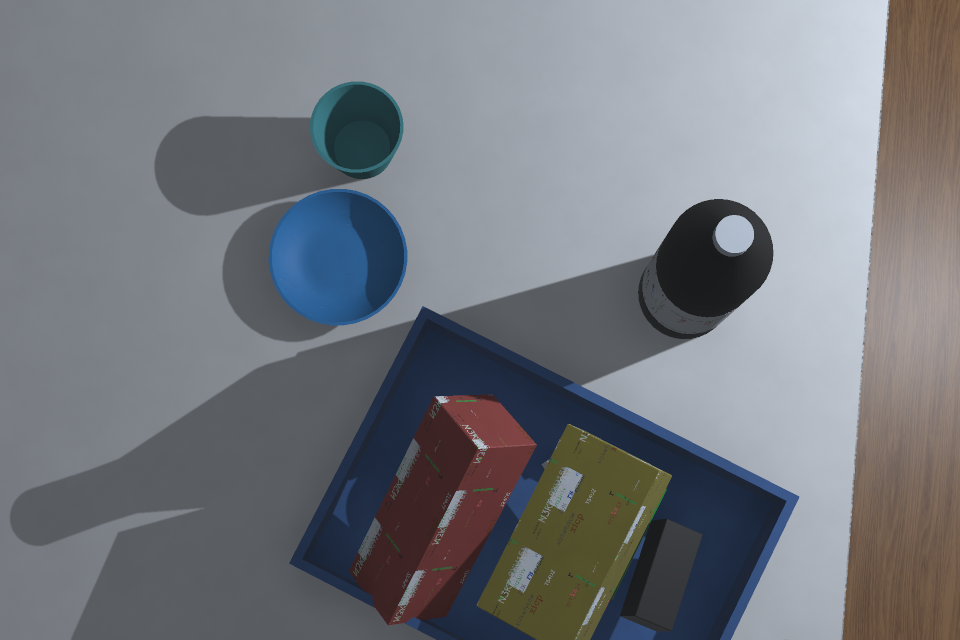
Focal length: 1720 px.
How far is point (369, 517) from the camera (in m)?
1.610
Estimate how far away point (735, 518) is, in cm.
161.3
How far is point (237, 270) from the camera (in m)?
1.643
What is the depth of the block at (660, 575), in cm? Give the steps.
Physical span ≈ 9.5 cm
Edges: (644, 626), (678, 524)
Span in the image = sqrt((678 - 644)^2 + (626 - 524)^2) = 108 px
Depth = focal length * physical span / span in the image = 1720 * 9.5 / 108 = 151.3 cm
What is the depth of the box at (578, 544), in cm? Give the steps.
Physical span ≈ 10.0 cm
Edges: (522, 516), (625, 567)
Span in the image = sqrt((625 - 522)^2 + (567 - 516)^2) = 115 px
Depth = focal length * physical span / span in the image = 1720 * 10.0 / 115 = 149.6 cm
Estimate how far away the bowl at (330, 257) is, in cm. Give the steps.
Physical span ≈ 12.9 cm
Edges: (269, 257), (406, 257)
Span in the image = 406 - 269 = 137 px
Depth = focal length * physical span / span in the image = 1720 * 12.9 / 137 = 162.0 cm
